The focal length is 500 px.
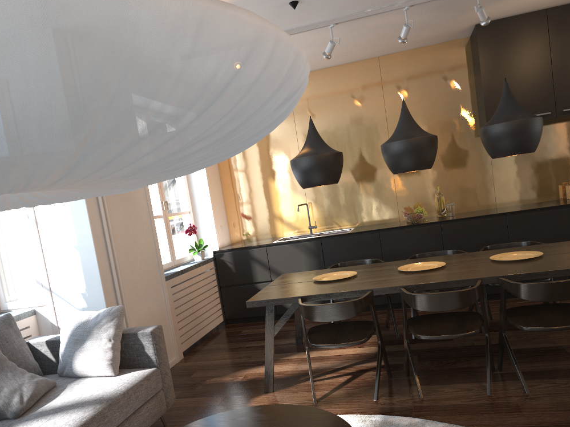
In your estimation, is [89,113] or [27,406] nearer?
[89,113]

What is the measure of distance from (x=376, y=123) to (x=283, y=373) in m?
3.27

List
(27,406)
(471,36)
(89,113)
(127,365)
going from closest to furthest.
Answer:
(89,113) → (27,406) → (127,365) → (471,36)

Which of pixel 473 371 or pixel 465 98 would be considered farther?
pixel 465 98

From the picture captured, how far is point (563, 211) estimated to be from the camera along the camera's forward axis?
194 inches

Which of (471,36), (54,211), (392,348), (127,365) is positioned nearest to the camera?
(127,365)

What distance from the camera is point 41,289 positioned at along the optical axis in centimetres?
384

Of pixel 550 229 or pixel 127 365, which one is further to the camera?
pixel 550 229

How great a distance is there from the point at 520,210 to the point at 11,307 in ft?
15.4

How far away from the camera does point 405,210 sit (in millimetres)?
5950

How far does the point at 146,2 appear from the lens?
2.02 feet

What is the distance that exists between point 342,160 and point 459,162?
2.47m

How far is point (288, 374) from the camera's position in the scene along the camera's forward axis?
387cm

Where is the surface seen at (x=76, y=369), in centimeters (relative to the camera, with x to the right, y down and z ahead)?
(-131, 98, 310)

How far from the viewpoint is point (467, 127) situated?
574 cm

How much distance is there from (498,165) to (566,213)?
1.00 m

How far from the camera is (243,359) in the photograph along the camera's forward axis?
14.5 ft

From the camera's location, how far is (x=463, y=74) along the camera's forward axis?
5717 mm

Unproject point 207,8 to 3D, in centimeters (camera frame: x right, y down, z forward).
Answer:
(-10, -27, 68)

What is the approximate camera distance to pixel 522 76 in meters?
5.15

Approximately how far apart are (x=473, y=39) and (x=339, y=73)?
1.47 metres

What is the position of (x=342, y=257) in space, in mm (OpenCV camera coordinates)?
(625, 484, 5451)

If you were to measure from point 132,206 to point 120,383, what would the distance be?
1.77 metres
